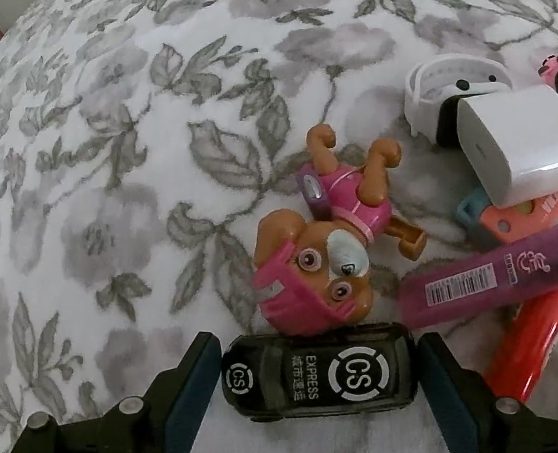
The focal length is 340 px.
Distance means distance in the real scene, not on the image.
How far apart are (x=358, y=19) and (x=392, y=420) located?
0.22m

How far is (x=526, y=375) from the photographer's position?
8.2 centimetres

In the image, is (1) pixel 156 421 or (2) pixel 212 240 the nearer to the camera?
(1) pixel 156 421

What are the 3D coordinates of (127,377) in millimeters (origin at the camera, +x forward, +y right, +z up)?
(137, -72, -68)

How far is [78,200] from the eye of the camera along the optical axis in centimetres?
18.0

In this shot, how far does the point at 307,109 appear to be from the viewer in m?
0.16

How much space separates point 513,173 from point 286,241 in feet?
0.25

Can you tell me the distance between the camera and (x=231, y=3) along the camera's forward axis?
0.21 metres

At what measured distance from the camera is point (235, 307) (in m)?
0.14

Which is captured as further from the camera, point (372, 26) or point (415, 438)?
point (372, 26)

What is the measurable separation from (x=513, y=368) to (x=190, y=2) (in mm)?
313

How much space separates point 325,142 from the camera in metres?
0.14

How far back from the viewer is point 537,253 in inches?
3.24

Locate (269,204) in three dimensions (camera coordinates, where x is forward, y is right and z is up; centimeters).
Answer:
(15.0, -0.4, 1.0)

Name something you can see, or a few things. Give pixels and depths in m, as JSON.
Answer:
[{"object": "black toy car", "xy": [320, 377], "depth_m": 0.094}, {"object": "white charger", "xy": [525, 144], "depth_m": 0.088}, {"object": "purple lighter", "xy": [506, 277], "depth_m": 0.089}]

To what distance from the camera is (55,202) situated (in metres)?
0.18

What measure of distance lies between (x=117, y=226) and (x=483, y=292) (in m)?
0.17
